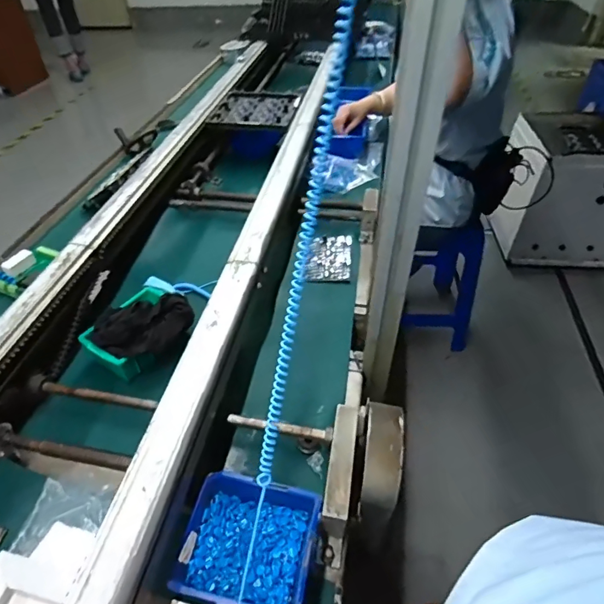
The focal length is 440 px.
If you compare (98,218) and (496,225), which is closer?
(98,218)

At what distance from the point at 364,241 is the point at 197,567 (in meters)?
0.665

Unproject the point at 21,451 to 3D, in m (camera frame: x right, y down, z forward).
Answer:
(-0.355, 0.189, 0.524)

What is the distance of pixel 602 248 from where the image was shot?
176.1cm

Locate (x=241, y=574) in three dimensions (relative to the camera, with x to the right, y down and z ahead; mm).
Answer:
(-61, 276, 427)

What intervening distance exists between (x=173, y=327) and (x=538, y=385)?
1182mm

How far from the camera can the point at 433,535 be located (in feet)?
3.521

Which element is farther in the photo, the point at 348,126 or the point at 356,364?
the point at 348,126

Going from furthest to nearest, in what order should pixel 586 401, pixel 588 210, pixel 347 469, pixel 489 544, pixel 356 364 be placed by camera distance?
1. pixel 588 210
2. pixel 586 401
3. pixel 356 364
4. pixel 347 469
5. pixel 489 544

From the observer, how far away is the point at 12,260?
73.1 centimetres

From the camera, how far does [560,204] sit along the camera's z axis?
168.0cm

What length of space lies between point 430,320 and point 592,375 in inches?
19.97

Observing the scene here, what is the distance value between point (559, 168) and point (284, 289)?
1278 millimetres

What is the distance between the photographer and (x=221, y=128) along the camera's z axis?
41.72 inches

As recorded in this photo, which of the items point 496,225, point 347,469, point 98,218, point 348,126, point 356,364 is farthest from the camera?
point 496,225

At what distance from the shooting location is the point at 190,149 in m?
1.009

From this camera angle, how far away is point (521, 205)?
157.6 cm

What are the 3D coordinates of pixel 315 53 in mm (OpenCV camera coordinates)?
(48, -973, 1794)

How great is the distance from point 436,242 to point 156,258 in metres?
1.067

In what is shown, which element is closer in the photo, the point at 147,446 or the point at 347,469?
the point at 147,446

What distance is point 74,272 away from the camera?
2.152ft

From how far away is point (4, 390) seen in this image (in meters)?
0.532

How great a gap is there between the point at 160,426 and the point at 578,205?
173.0 cm
